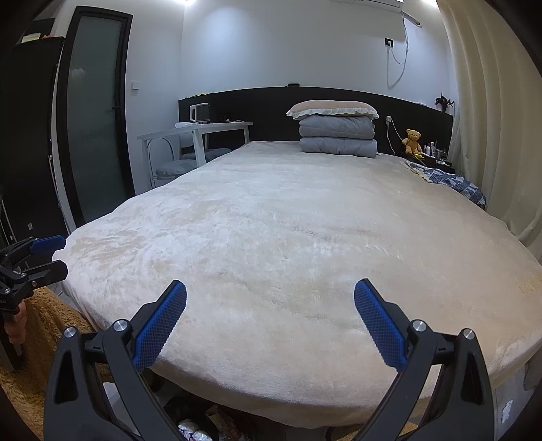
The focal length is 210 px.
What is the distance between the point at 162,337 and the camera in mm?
75

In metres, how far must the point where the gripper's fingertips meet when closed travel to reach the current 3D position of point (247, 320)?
0.145

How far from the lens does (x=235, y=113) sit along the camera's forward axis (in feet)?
6.233

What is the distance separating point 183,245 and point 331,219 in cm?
31.8

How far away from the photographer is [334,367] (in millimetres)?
183

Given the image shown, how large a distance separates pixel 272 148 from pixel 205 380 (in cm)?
164.5

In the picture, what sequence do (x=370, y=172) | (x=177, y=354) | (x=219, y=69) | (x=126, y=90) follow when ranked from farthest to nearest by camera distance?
(x=219, y=69), (x=126, y=90), (x=370, y=172), (x=177, y=354)

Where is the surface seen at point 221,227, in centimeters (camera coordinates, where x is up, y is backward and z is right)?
(-0.3, -43.8, -10.0)

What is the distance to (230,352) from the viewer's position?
0.676ft

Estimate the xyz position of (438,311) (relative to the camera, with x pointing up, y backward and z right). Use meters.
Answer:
(-0.124, -0.207, 0.246)

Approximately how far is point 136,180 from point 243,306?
1920mm

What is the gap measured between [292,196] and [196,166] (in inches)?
46.35

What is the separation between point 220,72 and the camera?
1.749 metres

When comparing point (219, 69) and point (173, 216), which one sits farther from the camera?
point (219, 69)

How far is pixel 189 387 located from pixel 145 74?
2.303 metres

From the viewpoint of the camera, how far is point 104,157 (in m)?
1.252

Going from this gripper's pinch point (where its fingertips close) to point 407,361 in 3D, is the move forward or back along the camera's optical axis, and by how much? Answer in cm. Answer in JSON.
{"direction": "back", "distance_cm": 8.3}

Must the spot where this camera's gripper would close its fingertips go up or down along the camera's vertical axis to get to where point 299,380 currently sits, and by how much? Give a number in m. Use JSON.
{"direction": "down", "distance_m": 0.130}

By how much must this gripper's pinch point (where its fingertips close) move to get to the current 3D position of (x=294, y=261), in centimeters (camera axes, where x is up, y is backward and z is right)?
(-2.1, -20.6, 4.1)

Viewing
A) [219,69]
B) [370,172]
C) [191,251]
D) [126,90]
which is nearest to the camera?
[191,251]

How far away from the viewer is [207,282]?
300mm

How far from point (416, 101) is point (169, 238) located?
232.0 cm

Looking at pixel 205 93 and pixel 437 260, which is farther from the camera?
pixel 205 93

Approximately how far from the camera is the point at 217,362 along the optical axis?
0.197m

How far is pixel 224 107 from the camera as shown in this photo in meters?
1.896

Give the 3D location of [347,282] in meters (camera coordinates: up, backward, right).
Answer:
(-0.083, -0.282, 0.115)

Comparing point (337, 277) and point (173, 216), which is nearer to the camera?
point (337, 277)
